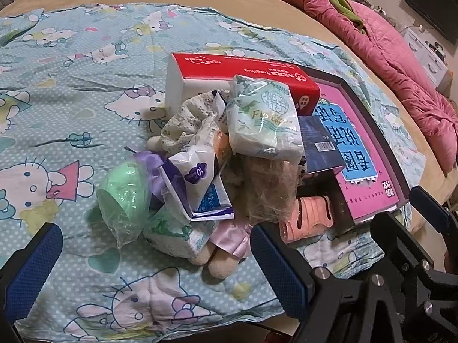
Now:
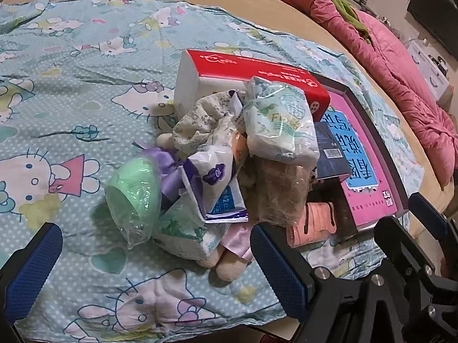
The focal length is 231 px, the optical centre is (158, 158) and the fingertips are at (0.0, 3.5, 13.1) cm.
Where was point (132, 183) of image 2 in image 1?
[120, 186]
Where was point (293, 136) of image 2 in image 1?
[276, 131]
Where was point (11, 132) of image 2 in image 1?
[9, 143]
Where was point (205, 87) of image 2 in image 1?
[190, 88]
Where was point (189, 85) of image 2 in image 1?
[175, 88]
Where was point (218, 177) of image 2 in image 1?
[200, 176]
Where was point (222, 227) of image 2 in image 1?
[210, 225]
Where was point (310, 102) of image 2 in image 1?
[299, 97]
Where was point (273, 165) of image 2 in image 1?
[258, 161]
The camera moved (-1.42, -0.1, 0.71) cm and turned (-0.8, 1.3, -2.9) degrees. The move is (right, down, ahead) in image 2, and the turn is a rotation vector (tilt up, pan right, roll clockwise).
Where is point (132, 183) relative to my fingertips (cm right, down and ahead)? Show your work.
Match in image 1: (120, 186)
Lens distortion: small
Corrected for the turn = (120, 186) rotated by (0.8, -1.3, 2.9) degrees = (113, 181)
Disparity in x = 113 − 132 = -19 px
Pixels from centre = 113 − 158 = -45 px
Depth = (focal length × move right − pixels from centre × move ahead) / disparity = (231 × (-1.42) − (-45) × 0.71) / (-19) = (-328.02 − (-31.95)) / (-19) = -296.07 / (-19) = 15.6 cm
Right of the camera = (x − centre x) × depth / focal length = (132 − 158) × 15.6 / 231 = -1.8 cm
Down from the camera = (y − centre y) × depth / focal length = (183 − 158) × 15.6 / 231 = 1.7 cm
From the fingertips = (right, down, depth) − fingertips = (-1.8, 1.7, 15.6) − (0.0, 3.5, 13.1) = (-1.8, -1.8, 2.5) cm
Would the fingertips close on that exact spot? no
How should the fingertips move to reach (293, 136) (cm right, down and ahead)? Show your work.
Match in image 1: (276, 131)
Lens distortion: too large to triangulate
Estimated depth ≈ 13.7 cm
Right of the camera ≈ 9.2 cm
Down from the camera ≈ -1.5 cm
From the fingertips = (right, down, depth) − fingertips = (9.2, -1.5, 13.7) − (0.0, 3.5, 13.1) = (9.2, -5.0, 0.6) cm
Would the fingertips close on that exact spot? no
